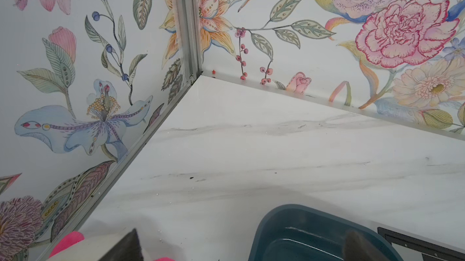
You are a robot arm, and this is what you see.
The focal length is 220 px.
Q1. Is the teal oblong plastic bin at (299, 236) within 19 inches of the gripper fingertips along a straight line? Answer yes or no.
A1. yes

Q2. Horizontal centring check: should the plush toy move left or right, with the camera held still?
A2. right

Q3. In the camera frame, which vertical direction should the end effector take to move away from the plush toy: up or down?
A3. up

